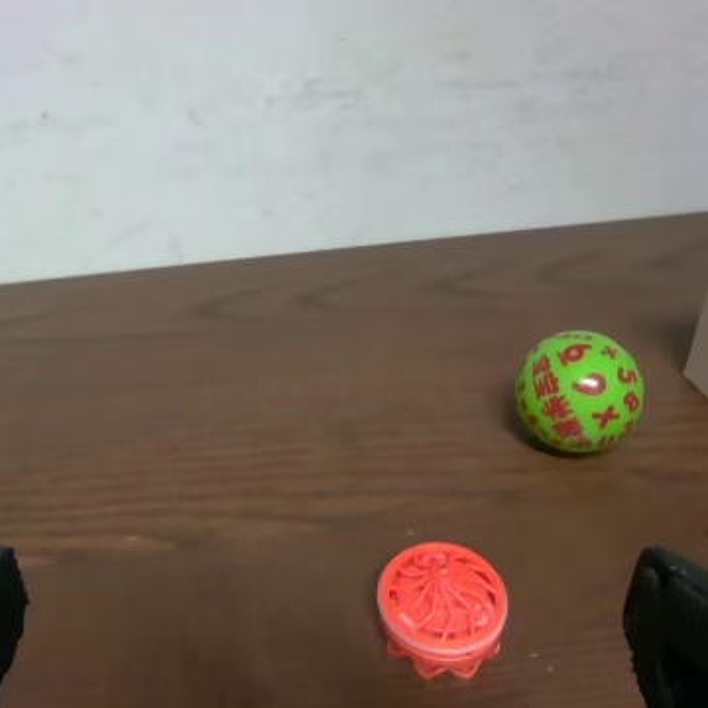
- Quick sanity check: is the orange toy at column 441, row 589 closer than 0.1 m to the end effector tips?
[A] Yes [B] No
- [B] No
